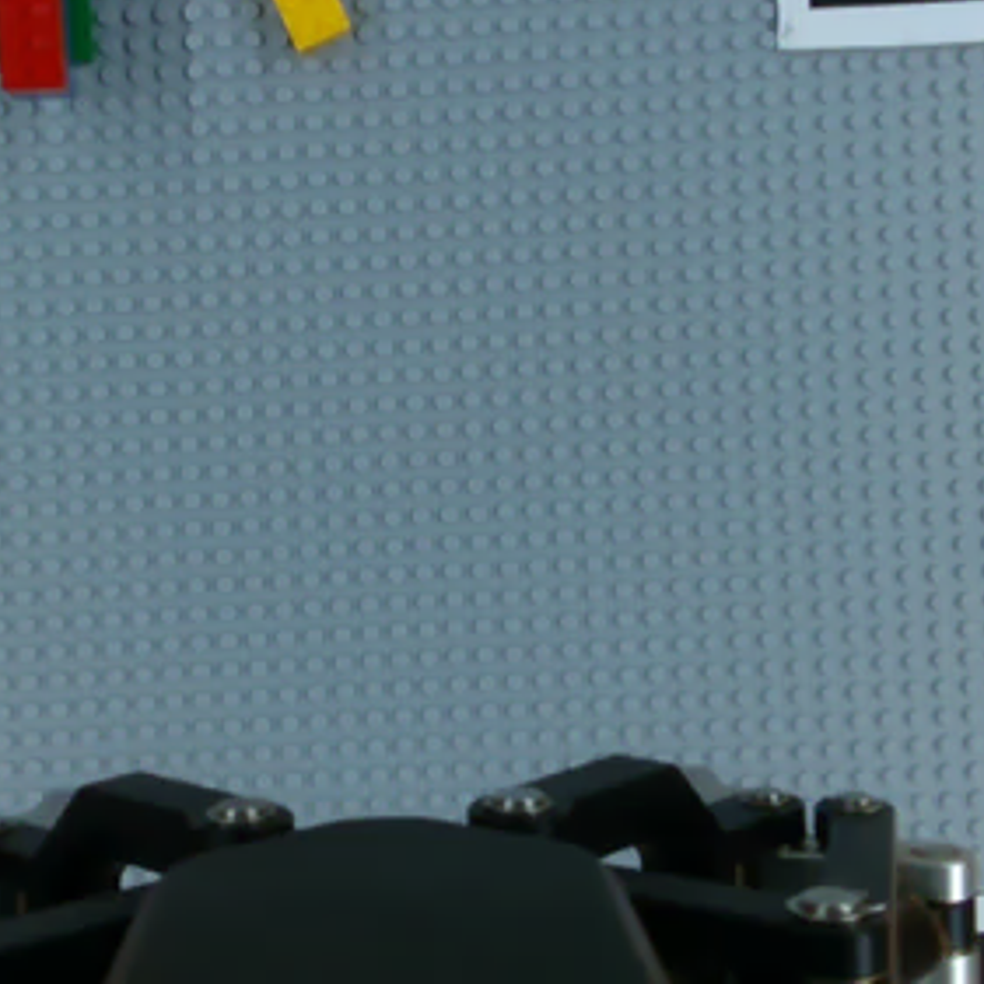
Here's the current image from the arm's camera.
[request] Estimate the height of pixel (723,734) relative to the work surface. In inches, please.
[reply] 0.0 inches
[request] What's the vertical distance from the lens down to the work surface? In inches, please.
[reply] 17.4 inches
